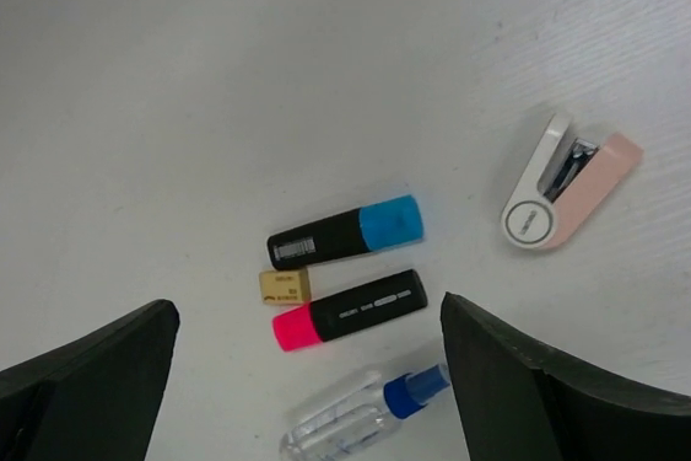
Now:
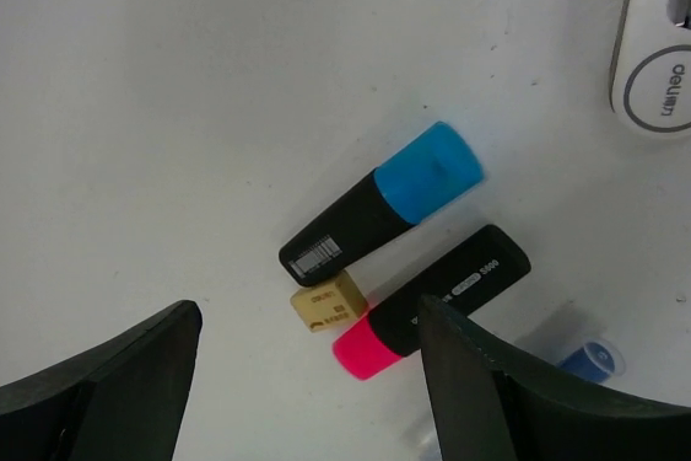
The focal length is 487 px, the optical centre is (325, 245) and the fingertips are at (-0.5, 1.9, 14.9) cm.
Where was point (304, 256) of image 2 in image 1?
[287, 245]
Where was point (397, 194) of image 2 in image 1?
[368, 228]
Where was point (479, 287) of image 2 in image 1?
[392, 305]
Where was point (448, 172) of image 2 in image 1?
[405, 226]
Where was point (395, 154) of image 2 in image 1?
[377, 203]
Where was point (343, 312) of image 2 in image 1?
[294, 295]
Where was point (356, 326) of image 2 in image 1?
[298, 309]
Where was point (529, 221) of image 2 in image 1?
[437, 276]
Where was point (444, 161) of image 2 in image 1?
[406, 218]
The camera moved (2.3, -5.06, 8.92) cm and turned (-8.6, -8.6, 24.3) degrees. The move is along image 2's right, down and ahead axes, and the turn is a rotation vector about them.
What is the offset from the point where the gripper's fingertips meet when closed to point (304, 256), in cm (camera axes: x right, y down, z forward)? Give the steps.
In image 1: (287, 245)
Lens distortion: small
Without the rotation = (287, 245) rotated by (8.6, 8.6, -24.3) degrees = (346, 174)
Shift in y = 174 − 256 = -82 px
Pixels from centre = 174 − 245 = -71 px
Depth = (focal length × move down − pixels from centre × move ahead) / shift = (487 × (-5.06) − (-71) × 8.92) / (-82) = (-2464.22 − (-633.32)) / (-82) = -1830.9 / (-82) = 22.3 cm
Right of the camera = (x − centre x) × depth / focal length = (304 − 325) × 22.3 / 487 = -1.0 cm
Down from the camera = (y − centre y) × depth / focal length = (256 − 245) × 22.3 / 487 = 0.5 cm
Offset = (right, down, depth) − fingertips = (-1.0, 0.5, 22.3) − (-0.5, 1.9, 14.9) = (-0.5, -1.4, 7.4) cm
Between the fingers? no
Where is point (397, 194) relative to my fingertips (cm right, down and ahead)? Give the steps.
In image 1: (368, 228)
Lens distortion: small
Without the rotation = (368, 228) rotated by (8.6, 8.6, -24.3) degrees = (416, 122)
Shift in y = 122 − 194 = -72 px
Pixels from centre = 122 − 245 = -123 px
Depth = (focal length × move down − pixels from centre × move ahead) / shift = (487 × (-5.06) − (-123) × 8.92) / (-72) = (-2464.22 − (-1097.16)) / (-72) = -1367.06 / (-72) = 19.0 cm
Right of the camera = (x − centre x) × depth / focal length = (397 − 325) × 19.0 / 487 = 2.8 cm
Down from the camera = (y − centre y) × depth / focal length = (194 − 245) × 19.0 / 487 = -2.0 cm
Offset = (right, down, depth) − fingertips = (2.8, -2.0, 19.0) − (-0.5, 1.9, 14.9) = (3.3, -3.9, 4.1) cm
Between the fingers? no
